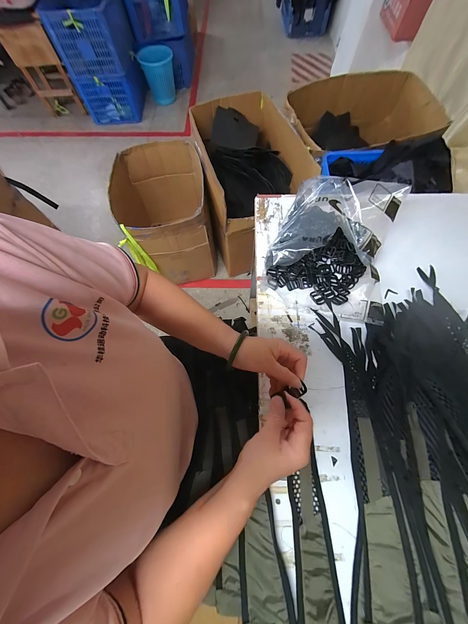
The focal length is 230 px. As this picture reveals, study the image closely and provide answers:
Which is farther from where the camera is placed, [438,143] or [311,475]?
[438,143]

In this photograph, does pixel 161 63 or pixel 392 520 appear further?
pixel 161 63

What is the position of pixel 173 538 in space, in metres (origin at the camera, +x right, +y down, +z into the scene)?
(-0.075, 0.281, 0.284)

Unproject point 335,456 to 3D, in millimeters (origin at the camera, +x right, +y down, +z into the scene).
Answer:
(184, 262, 416)

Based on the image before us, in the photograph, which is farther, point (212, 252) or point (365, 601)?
point (212, 252)

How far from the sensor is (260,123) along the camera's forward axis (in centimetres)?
120.1

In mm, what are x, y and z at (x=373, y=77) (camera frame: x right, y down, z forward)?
(676, -1135, 1110)

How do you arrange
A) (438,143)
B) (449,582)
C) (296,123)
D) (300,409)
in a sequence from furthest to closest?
1. (296,123)
2. (438,143)
3. (449,582)
4. (300,409)

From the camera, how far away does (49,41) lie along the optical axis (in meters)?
1.38

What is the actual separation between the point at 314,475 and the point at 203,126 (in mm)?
1399

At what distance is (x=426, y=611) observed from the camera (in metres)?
0.31

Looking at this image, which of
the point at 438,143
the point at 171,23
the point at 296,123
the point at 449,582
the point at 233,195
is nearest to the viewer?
the point at 449,582

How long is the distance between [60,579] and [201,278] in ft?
3.97

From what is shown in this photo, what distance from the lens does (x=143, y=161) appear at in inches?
45.27

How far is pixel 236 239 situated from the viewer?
1106 mm

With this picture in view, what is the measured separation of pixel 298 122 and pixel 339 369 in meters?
1.09

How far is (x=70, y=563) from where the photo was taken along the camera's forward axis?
17.2 centimetres

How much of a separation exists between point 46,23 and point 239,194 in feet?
4.83

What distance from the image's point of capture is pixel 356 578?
1.150 feet

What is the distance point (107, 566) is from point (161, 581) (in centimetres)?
11.7

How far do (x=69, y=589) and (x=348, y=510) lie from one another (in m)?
0.40

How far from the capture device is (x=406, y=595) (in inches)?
12.64

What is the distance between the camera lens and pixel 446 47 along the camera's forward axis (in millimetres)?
962
